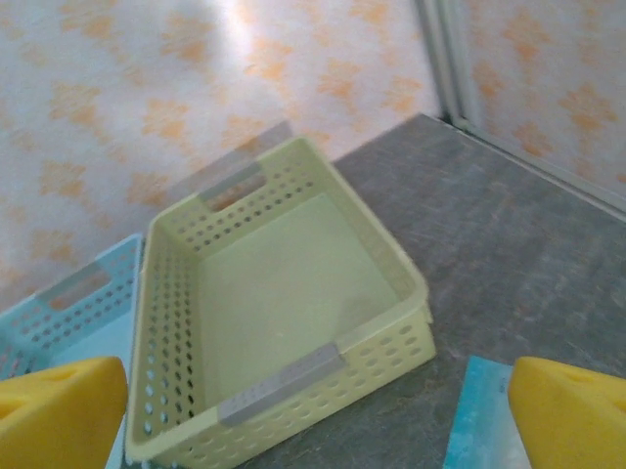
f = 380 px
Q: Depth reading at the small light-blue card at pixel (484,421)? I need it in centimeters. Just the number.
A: 23.0
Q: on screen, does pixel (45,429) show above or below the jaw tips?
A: below
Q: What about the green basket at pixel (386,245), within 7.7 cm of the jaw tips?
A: nope
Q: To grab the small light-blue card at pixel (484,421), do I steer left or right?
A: right
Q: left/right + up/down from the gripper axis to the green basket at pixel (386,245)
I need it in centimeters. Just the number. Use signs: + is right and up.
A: 4.9, -5.4
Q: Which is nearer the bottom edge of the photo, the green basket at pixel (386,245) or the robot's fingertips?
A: the robot's fingertips
